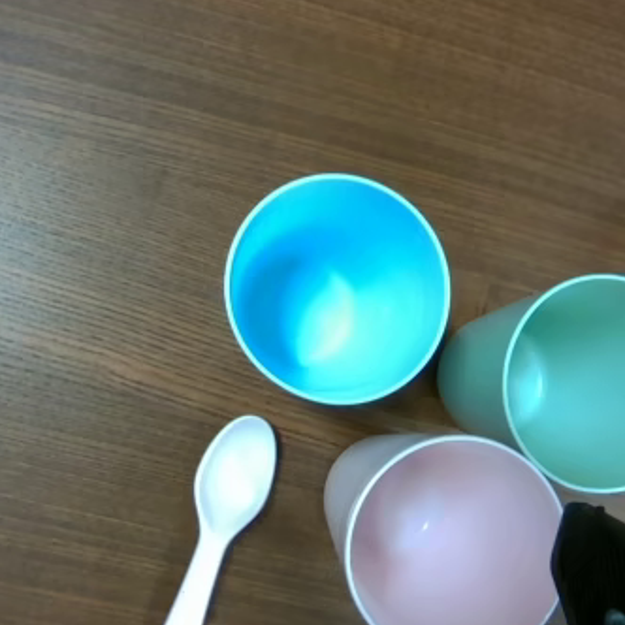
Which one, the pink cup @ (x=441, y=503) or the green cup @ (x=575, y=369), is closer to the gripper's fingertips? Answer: pink cup
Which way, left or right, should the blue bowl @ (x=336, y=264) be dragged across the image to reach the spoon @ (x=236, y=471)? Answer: left
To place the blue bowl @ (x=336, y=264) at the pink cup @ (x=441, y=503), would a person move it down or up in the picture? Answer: down
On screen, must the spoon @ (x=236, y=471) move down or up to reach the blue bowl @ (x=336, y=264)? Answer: up
